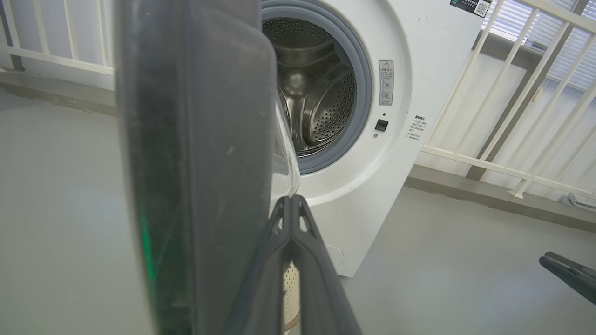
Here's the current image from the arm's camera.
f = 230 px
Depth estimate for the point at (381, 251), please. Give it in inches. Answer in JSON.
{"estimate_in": 30.4}
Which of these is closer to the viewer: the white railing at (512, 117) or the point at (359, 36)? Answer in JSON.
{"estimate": "point at (359, 36)"}
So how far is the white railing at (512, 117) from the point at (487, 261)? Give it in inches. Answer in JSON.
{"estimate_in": 32.2}
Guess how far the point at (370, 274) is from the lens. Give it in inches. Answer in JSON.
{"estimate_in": 26.8}
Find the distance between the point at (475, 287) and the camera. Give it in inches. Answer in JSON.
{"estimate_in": 28.2}
